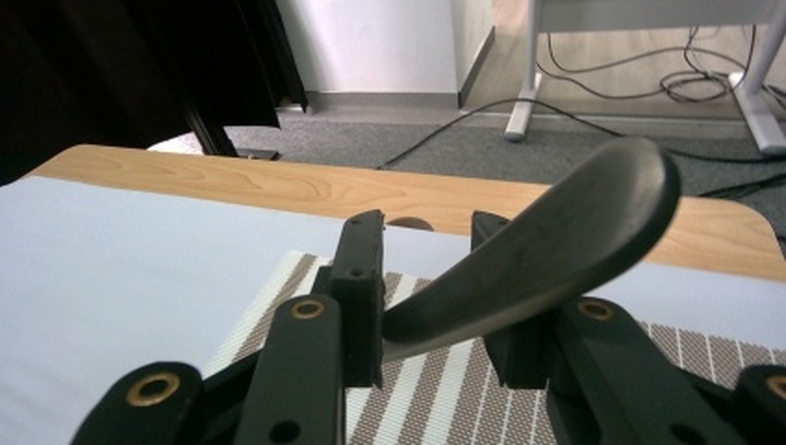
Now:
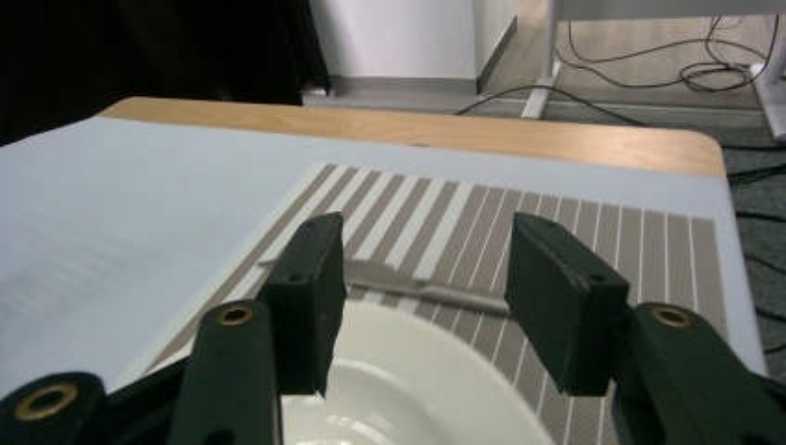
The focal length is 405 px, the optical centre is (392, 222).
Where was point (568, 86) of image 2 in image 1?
[550, 98]
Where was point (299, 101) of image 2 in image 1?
[274, 120]
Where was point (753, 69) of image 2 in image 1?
[732, 78]
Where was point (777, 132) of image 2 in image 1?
[762, 144]
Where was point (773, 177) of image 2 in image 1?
[762, 190]
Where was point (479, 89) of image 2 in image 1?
[461, 103]
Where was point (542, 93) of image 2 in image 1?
[525, 107]
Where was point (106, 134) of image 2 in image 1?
[42, 201]
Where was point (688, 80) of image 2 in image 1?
[669, 90]
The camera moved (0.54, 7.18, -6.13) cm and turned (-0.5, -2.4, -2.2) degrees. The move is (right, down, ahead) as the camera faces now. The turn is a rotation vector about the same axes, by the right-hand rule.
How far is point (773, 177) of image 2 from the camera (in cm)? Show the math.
In image 1: (762, 190)
Lens distortion: small
Without the rotation = (762, 190) rotated by (0.5, 2.4, 2.2) degrees = (796, 200)
Shift in x = 796 - 773 = 23 px
Pixels from centre = 796 - 392 = 404 px
Depth = (focal length × move right - pixels from centre × move ahead) / shift = (405 × 0.54 - 404 × (-6.13)) / 23 = (218.7 - (-2476.52)) / 23 = 2695.22 / 23 = 117.2 cm
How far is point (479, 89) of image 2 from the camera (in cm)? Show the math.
In image 1: (461, 103)
Lens distortion: small
Without the rotation = (461, 103) rotated by (0.5, 2.4, 2.2) degrees = (483, 101)
Shift in y = 101 - 89 = 12 px
Pixels from centre = 101 - 222 = -121 px
Depth = (focal length × move down - pixels from centre × move ahead) / shift = (405 × 7.18 - (-121) × (-6.13)) / 12 = (2907.9 - 741.73) / 12 = 2166.17 / 12 = 180.5 cm
